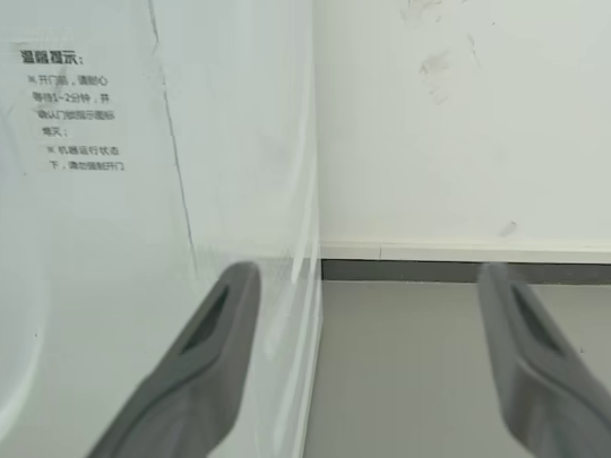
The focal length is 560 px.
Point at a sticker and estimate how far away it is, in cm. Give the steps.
Position in the image: (74, 124)
Endpoints: (57, 43), (84, 174)
Span in pixels = sqrt((84 - 57)^2 + (174 - 43)^2) = 134 px
Actual span ≈ 5.0 cm
Distance from the camera = focal length * actual span / span in pixels = 560 * 5.0 / 134 = 20.9 cm
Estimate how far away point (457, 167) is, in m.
0.869
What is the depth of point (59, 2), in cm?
18.9
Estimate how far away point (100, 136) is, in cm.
21.4
